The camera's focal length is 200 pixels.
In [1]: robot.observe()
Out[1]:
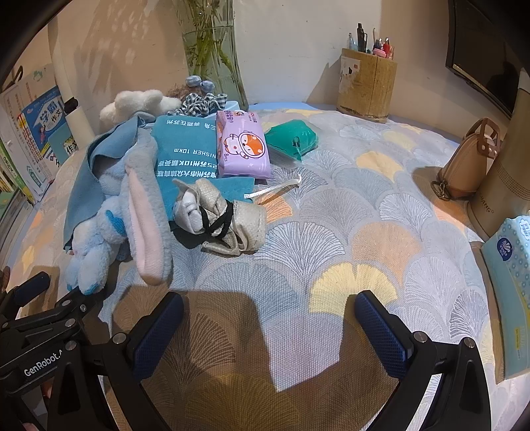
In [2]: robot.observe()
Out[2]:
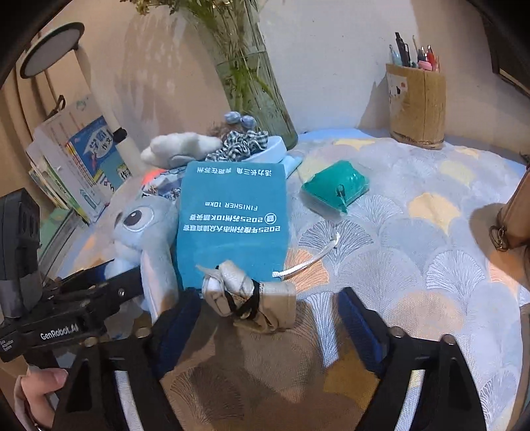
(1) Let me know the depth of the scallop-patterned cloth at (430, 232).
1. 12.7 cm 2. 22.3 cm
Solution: 1. 12.7 cm
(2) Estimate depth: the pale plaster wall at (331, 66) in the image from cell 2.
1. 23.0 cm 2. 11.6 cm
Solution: 1. 23.0 cm
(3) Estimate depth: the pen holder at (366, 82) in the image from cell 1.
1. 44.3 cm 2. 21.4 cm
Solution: 2. 21.4 cm
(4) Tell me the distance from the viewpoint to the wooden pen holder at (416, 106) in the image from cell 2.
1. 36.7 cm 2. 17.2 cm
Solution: 2. 17.2 cm
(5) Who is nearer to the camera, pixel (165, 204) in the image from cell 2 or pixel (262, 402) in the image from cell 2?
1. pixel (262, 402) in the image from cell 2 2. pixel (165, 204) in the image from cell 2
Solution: 1. pixel (262, 402) in the image from cell 2
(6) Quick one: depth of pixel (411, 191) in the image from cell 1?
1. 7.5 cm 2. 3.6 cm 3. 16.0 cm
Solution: 3. 16.0 cm
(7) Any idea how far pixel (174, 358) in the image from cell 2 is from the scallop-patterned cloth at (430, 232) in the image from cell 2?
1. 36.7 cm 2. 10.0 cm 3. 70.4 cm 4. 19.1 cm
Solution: 4. 19.1 cm
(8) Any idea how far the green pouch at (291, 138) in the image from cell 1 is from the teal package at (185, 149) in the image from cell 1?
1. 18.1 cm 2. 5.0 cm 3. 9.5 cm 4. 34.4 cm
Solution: 3. 9.5 cm
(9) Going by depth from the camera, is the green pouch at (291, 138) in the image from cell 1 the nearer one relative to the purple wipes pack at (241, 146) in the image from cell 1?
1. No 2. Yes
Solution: 1. No
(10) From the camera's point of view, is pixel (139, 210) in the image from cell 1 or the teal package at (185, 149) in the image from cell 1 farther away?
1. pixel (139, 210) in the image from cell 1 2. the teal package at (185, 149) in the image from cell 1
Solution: 2. the teal package at (185, 149) in the image from cell 1
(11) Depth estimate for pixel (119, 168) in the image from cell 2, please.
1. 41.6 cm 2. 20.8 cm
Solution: 1. 41.6 cm
